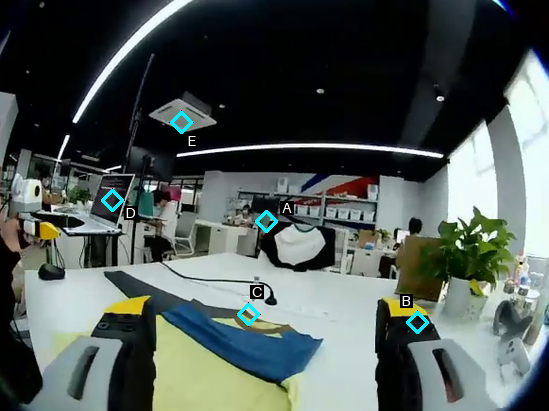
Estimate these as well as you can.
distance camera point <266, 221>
roughly 4.20 m
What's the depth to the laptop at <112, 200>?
roughly 0.68 m
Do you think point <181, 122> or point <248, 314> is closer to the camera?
point <248, 314>
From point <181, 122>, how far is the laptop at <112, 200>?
roughly 3.05 m
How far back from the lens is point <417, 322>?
roughly 0.06 m
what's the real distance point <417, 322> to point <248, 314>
roughly 0.46 m
